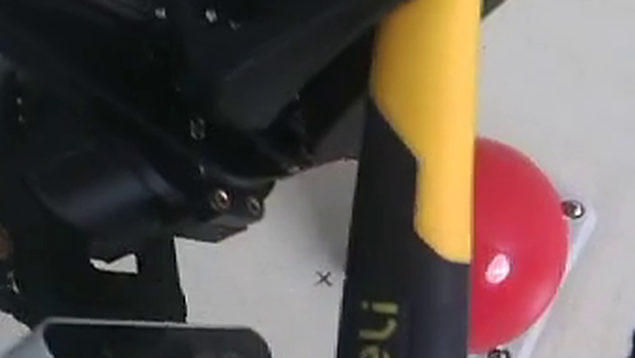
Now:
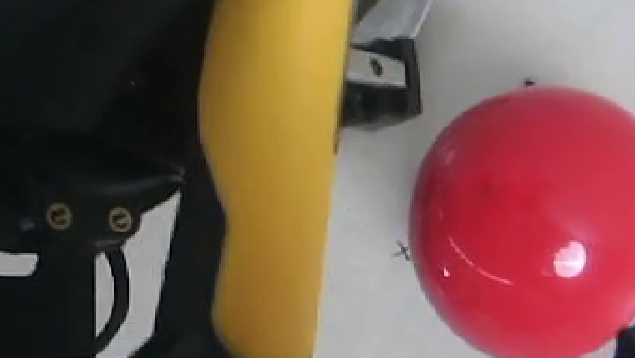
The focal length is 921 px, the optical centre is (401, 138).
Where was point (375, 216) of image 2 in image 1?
[294, 250]
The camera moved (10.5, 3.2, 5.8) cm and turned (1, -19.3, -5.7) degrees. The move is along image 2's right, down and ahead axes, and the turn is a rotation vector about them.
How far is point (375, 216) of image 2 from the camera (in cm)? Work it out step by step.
Same point in image 1: (294, 250)
Lens distortion: small
Without the rotation = (294, 250) rotated by (-1, 19.3, 5.7) degrees = (596, 273)
Parallax in x = 596 - 375 = 221 px
Pixels from centre = 596 - 401 = 195 px
Depth = (focal length * move right - pixels from centre * move ahead) / parallax = (921 * 10.5 - 195 * 5.8) / 221 = (9670.5 - 1131) / 221 = 8539.5 / 221 = 38.6 cm
